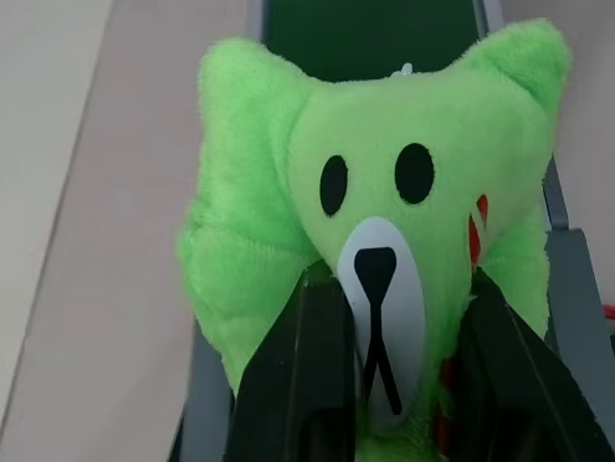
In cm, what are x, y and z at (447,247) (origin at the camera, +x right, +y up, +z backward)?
(2.1, -0.3, -7.3)

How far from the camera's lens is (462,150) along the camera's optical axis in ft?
0.252

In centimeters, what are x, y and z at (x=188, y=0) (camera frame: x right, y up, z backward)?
(-7.5, 14.5, -31.5)

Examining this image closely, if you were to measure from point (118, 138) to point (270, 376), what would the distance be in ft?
0.801

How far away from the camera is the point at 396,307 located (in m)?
0.072

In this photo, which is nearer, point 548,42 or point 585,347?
point 548,42

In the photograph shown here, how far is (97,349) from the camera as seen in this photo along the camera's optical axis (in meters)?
0.222

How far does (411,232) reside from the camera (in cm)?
7.2

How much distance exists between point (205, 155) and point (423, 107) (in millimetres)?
52

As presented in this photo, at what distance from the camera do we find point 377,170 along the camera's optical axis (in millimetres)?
78

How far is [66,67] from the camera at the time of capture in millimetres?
312

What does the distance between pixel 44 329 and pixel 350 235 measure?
208 mm

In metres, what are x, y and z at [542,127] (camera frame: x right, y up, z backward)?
(0.044, 0.019, -0.088)

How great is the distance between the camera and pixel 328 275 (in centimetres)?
8.5

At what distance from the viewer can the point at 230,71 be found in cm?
10.5

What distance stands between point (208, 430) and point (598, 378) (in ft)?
0.317

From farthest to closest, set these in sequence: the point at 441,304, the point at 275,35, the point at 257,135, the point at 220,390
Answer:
1. the point at 275,35
2. the point at 220,390
3. the point at 257,135
4. the point at 441,304

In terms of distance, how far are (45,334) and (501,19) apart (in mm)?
233

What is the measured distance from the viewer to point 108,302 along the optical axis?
232mm

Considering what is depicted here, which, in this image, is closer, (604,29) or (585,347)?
(585,347)

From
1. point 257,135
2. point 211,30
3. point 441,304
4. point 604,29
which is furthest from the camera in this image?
point 211,30

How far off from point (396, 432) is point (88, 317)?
0.193 m

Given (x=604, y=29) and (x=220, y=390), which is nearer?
(x=220, y=390)
